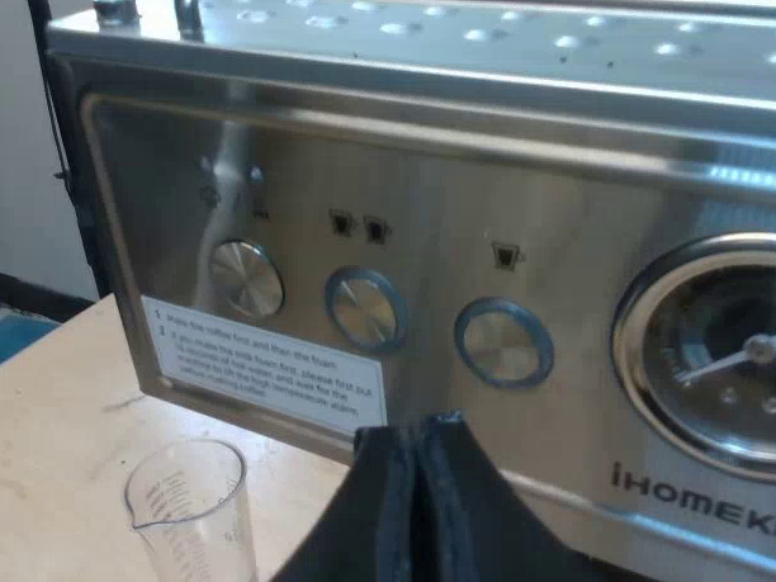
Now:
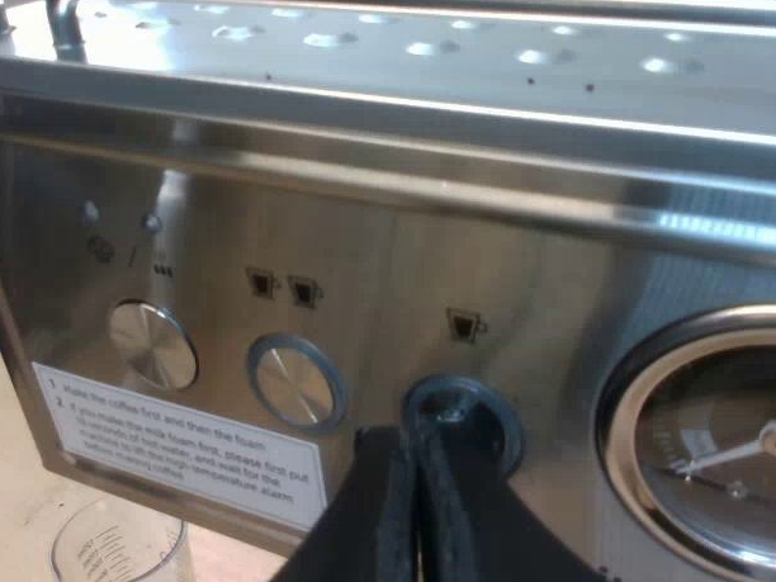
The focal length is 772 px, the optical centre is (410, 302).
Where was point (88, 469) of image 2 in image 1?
[181, 391]
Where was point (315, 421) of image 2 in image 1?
[381, 341]
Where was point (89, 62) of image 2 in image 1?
[207, 43]
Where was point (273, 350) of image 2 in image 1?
[347, 281]
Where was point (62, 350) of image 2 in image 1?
[169, 285]
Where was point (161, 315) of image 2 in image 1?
[257, 252]
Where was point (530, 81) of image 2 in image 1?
[563, 60]
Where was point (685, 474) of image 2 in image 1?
[685, 381]
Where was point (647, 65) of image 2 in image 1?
[658, 49]
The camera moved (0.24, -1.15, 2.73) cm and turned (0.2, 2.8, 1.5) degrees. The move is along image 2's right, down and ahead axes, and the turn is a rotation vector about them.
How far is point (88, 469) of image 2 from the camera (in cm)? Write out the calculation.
Match in image 1: (181, 391)
Lens distortion: small
Corrected for the turn = (181, 391) rotated by (-0.2, -2.8, -1.5) degrees = (142, 402)
Shift in y = 402 - 469 = -67 px
Pixels from centre = 402 - 302 = 100 px
Depth = (focal length * move down - pixels from centre * move ahead) / shift = (772 * (-1.15) - 100 * 2.73) / (-67) = (-887.8 - 273) / (-67) = -1160.8 / (-67) = 17.3 cm
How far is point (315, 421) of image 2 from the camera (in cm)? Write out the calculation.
Match in image 1: (381, 341)
Lens distortion: small
Corrected for the turn = (381, 341) rotated by (-0.2, -2.8, -1.5) degrees = (344, 345)
Shift in y = 345 - 421 = -76 px
Pixels from centre = 345 - 302 = 43 px
Depth = (focal length * move down - pixels from centre * move ahead) / shift = (772 * (-1.15) - 43 * 2.73) / (-76) = (-887.8 - 117.39) / (-76) = -1005.19 / (-76) = 13.2 cm
